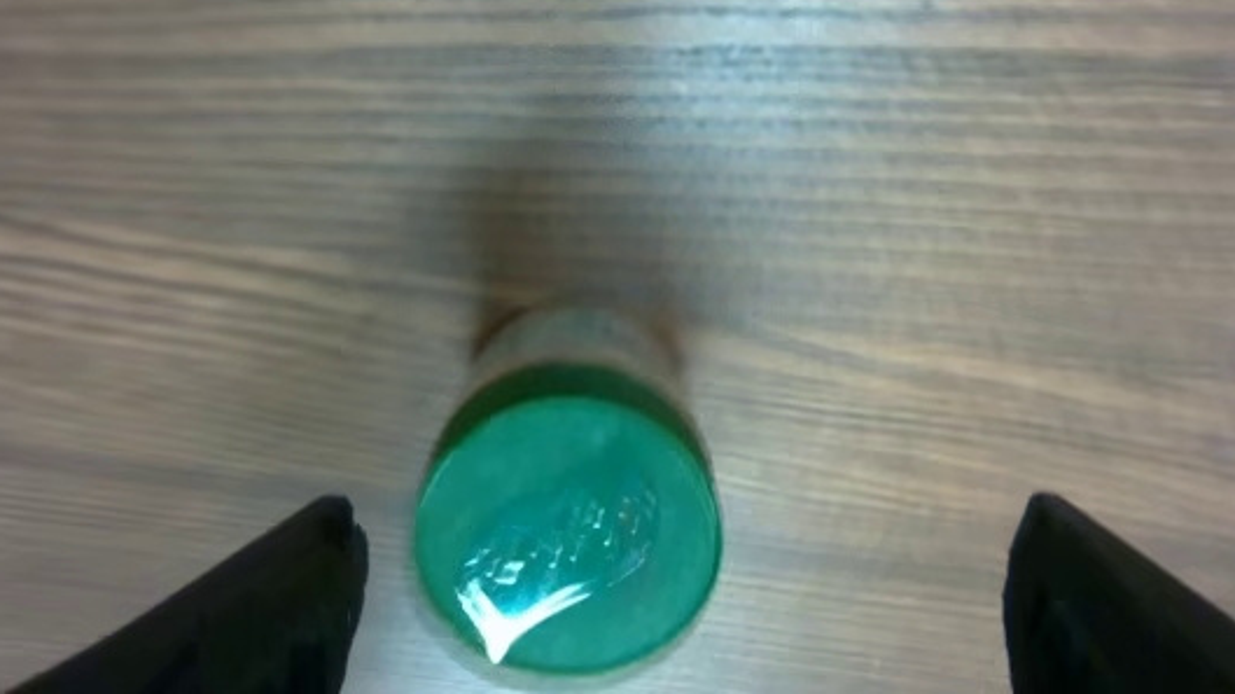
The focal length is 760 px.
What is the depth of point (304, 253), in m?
0.226
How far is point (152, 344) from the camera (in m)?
0.230
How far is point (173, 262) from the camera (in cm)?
22.5
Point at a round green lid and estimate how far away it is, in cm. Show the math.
Location: (570, 531)
Edge pixels: (416, 526), (720, 526)
Apparent size = 720 - 416 = 304 px
Physical size ≈ 6.3 cm
Depth = focal length × physical size / apparent size = 760 × 6.3 / 304 = 15.8 cm
